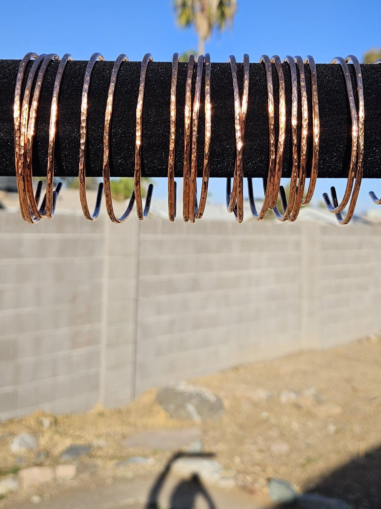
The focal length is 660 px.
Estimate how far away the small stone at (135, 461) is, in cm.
512.1
